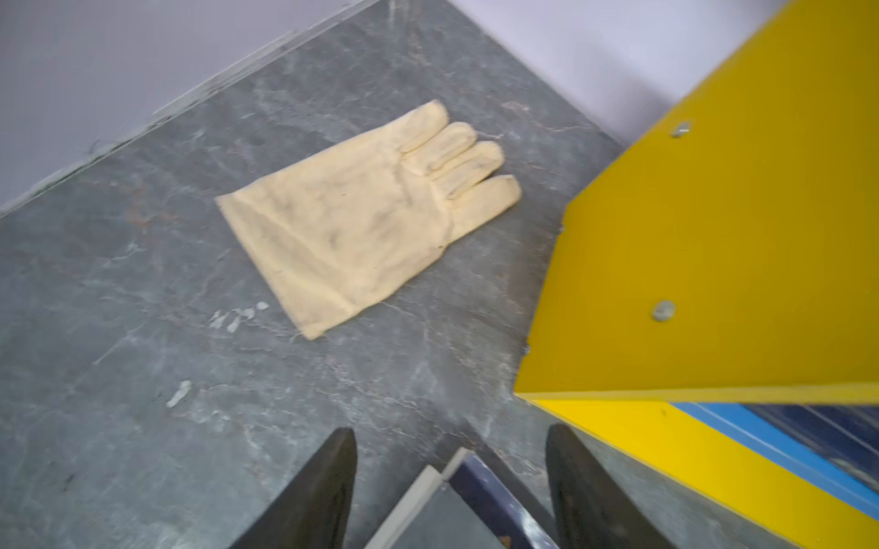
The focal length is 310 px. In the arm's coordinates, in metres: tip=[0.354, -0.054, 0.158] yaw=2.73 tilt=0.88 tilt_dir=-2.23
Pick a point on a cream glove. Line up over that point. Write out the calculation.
Cream glove: at (362, 223)
Where the gripper would land: (383, 422)
Offset right in the image ≈ -0.028 m
Offset up in the image ≈ 0.147 m
Image right, in the arm's axes = (cos(yaw), sin(yaw)) = (cos(2.73), sin(2.73)) = (-0.916, 0.400)
Image up, in the arm's axes = (-sin(yaw), cos(yaw)) = (-0.400, -0.916)
Move = offset right × image right + offset up × image up = -0.028 × (-0.916, 0.400) + 0.147 × (-0.400, -0.916) = (-0.033, -0.146) m
Target = tip + move = (0.354, -0.054) + (-0.033, -0.146) = (0.321, -0.200) m
Distance to move = √((-0.033)² + (-0.146)²) = 0.150 m
Already lined up (within 0.02 m)? 0.150 ≥ 0.02, so no
